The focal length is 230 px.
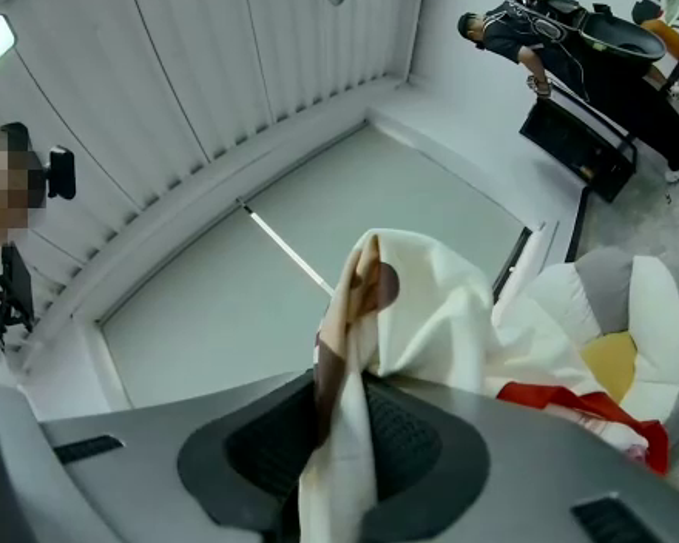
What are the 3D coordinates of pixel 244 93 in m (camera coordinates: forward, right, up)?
(1.766, -0.901, 1.682)

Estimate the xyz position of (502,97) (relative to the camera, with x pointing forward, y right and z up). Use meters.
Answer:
(2.160, 2.089, 2.167)

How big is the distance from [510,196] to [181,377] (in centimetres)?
355.8

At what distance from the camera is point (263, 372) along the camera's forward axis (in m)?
1.643

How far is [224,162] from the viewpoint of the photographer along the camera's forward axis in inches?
81.64

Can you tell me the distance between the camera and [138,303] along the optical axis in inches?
72.85

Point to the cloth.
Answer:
(432, 312)

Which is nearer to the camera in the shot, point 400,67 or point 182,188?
point 182,188

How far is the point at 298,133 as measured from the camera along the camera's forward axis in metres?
2.294

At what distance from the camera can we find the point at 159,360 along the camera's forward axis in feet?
5.456

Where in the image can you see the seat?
(648, 318)

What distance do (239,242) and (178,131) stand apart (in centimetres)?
116.3

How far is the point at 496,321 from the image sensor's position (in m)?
1.594

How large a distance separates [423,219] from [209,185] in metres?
2.113

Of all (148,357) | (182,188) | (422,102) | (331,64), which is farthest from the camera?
(422,102)

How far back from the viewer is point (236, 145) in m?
2.146

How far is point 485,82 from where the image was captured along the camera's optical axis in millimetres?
2171

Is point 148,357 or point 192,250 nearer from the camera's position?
point 148,357

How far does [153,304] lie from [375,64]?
4038 millimetres
